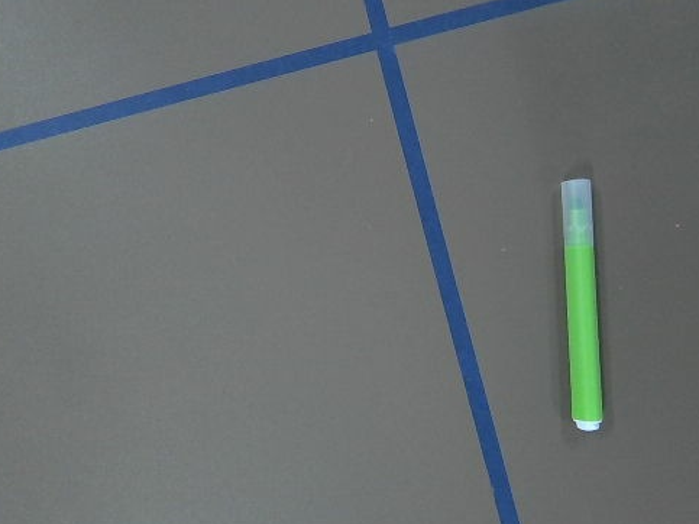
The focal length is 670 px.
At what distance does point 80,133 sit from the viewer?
384mm

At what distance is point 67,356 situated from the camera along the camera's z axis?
1.254 feet

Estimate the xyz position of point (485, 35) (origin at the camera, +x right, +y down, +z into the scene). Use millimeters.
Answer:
(76, -126, 372)

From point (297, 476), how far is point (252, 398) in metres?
0.05

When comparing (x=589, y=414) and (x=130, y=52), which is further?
(x=130, y=52)

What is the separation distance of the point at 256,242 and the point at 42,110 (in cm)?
14.2

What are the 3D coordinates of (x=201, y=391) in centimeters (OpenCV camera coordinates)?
(-8.2, 7.2, 37.8)

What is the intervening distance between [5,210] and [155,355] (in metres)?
0.12

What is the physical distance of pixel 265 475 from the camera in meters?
0.38

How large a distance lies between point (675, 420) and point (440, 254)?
15.8 centimetres

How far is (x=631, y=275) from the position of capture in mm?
365

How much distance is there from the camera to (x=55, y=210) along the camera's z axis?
1.260 ft

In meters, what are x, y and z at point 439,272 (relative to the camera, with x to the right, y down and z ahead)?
(0.050, 0.006, 0.371)

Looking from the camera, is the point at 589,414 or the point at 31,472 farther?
the point at 31,472

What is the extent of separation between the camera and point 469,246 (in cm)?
37.0

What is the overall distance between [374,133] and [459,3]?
8.6 cm

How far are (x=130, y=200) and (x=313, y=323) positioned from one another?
0.405ft

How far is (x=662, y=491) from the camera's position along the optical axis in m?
0.36

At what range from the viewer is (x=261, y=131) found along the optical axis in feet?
1.24

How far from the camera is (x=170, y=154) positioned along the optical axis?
381 millimetres
